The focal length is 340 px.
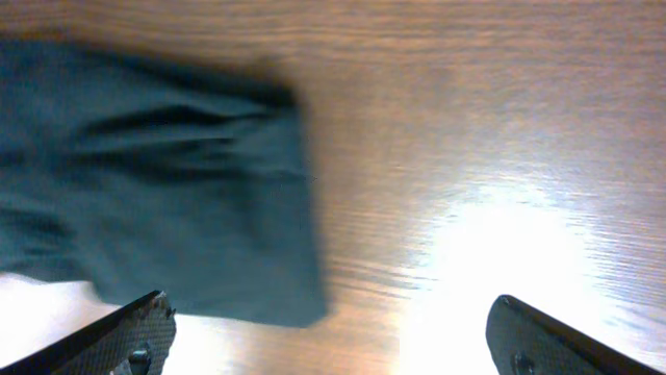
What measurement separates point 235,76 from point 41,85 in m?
0.159

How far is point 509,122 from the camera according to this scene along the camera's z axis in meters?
0.200

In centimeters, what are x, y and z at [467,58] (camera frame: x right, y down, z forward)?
(7.9, -7.3, 19.2)

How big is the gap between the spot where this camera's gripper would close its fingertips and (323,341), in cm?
22.2

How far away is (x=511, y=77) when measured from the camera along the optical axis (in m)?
0.191

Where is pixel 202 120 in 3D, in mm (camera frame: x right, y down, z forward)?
(-89, -46, 235)

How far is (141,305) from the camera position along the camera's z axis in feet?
0.265

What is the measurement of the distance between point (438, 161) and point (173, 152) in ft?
0.620

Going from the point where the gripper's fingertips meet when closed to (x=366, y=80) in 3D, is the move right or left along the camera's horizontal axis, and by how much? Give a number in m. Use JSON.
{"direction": "right", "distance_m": 0.023}

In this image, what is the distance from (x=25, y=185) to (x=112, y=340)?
12.20 inches

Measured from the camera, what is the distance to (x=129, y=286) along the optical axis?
0.308 m

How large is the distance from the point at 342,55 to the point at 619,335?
0.273 meters

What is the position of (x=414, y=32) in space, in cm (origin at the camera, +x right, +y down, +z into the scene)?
(4.8, -8.8, 19.2)

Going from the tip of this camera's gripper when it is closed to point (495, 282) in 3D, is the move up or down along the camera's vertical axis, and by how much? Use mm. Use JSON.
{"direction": "down", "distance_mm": 34}

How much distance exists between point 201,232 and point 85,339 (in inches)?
8.45

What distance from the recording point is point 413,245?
0.792 ft

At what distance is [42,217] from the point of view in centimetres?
29.6

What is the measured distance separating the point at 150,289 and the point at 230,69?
21.3cm

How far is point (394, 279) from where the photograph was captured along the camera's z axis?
255mm

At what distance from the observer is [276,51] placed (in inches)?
8.29

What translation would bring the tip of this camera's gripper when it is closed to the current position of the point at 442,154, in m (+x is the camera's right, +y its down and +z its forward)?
(0.072, -0.055, 0.119)

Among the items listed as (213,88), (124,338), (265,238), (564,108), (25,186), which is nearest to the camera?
(124,338)

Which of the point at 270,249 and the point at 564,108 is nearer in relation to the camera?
the point at 564,108

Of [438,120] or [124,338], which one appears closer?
[124,338]

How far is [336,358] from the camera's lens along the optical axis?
298mm

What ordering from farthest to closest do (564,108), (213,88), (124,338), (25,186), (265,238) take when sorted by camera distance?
(25,186), (265,238), (213,88), (564,108), (124,338)

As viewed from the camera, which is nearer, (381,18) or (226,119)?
(381,18)
